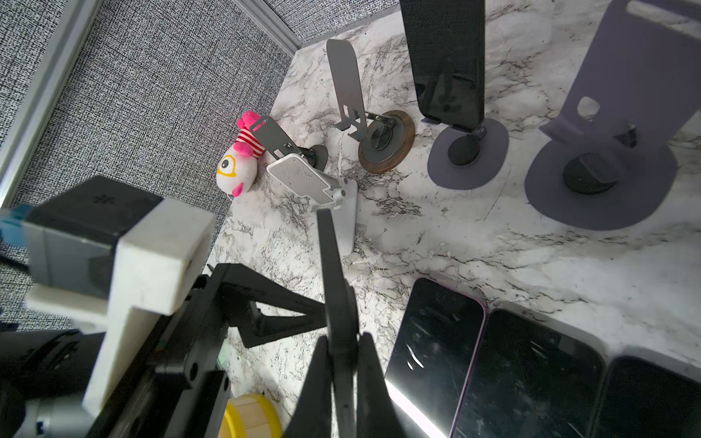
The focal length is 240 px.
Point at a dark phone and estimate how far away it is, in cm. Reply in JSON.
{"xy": [441, 326], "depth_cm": 23.3}
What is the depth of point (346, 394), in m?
0.080
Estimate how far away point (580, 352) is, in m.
0.169
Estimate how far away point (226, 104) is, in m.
0.685
